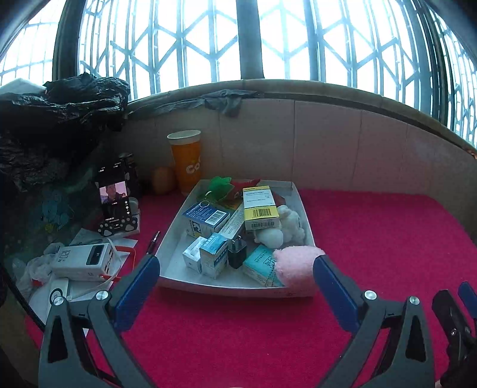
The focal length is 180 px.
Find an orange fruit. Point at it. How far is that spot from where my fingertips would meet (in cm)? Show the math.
Where the fingertips would meet: pixel (235, 250), depth ≈ 13.1 cm
Orange fruit: pixel (163, 179), depth ≈ 47.8 cm
Forward = object depth − fingertip depth = 47.8 − 13.1 = 34.7 cm
Right of the fingertips ≈ -20.1 cm
Down from the fingertips ≈ -9.8 cm
Distance = √(forward² + right² + down²) = √(34.7² + (-20.1)² + (-9.8)²) = 41.3 cm
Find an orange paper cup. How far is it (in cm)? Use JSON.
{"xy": [185, 161], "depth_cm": 43.3}
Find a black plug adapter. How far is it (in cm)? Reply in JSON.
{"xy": [237, 252], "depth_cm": 27.0}
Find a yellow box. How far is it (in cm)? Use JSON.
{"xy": [260, 206], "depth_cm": 31.7}
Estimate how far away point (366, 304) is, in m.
0.059
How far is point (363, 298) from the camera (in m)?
0.063
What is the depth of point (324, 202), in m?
0.452
